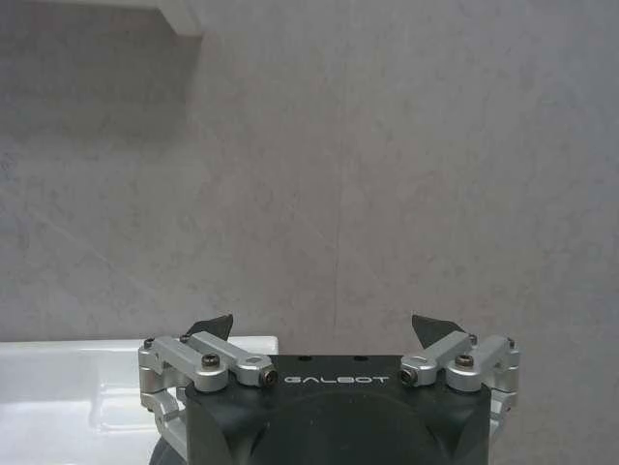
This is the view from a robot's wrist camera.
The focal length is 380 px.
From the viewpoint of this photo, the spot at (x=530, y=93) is 0.48 m away.
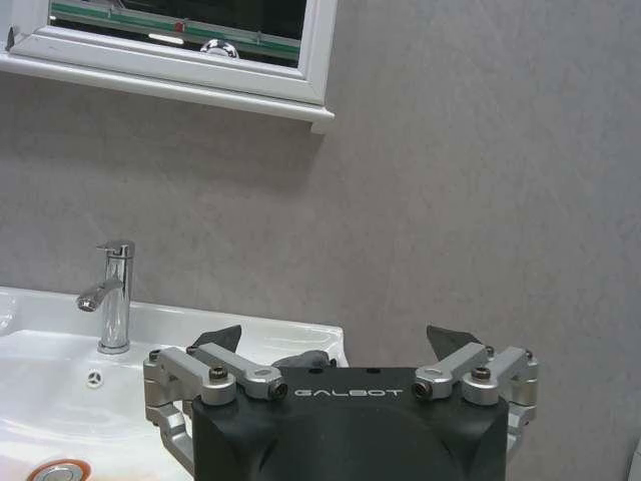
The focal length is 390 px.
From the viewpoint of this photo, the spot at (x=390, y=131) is 0.75 m away.
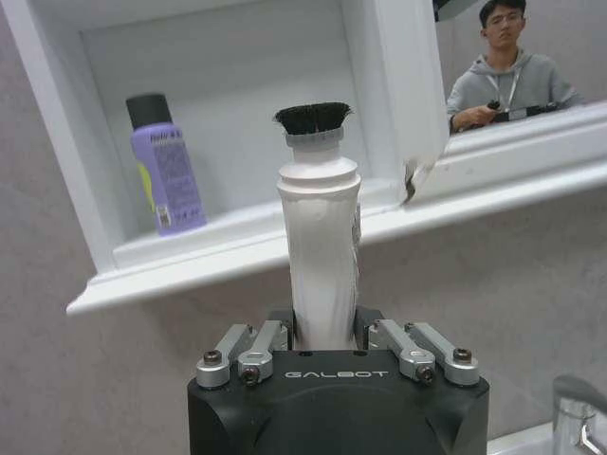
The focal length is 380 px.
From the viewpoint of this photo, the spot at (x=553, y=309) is 0.49 m away.
